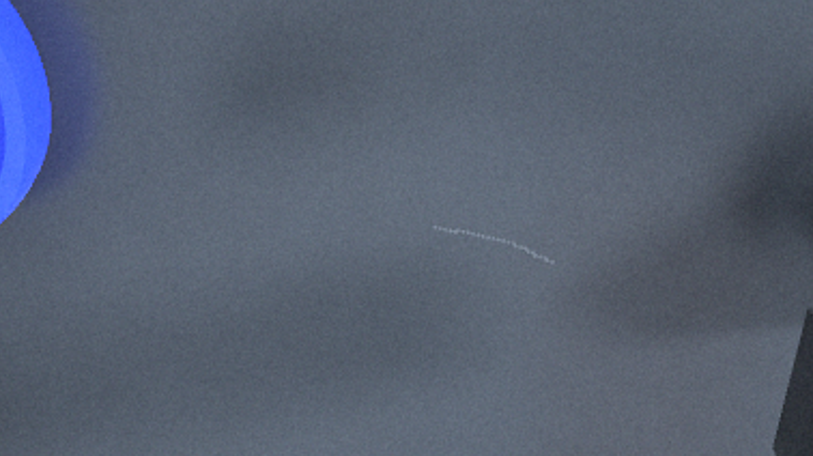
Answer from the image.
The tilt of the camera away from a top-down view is 30°.
